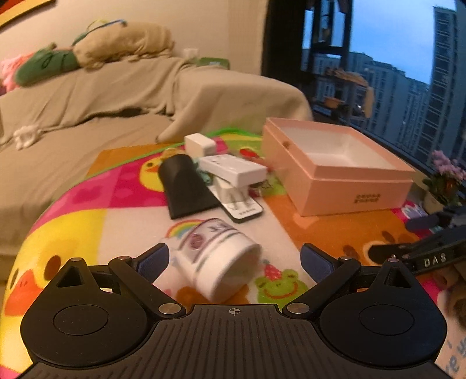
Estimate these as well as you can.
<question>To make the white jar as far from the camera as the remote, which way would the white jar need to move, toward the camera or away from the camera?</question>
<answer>Away from the camera</answer>
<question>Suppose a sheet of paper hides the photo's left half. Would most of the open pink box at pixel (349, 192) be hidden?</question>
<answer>No</answer>
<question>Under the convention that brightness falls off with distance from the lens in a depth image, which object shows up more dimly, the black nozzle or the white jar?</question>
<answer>The black nozzle</answer>
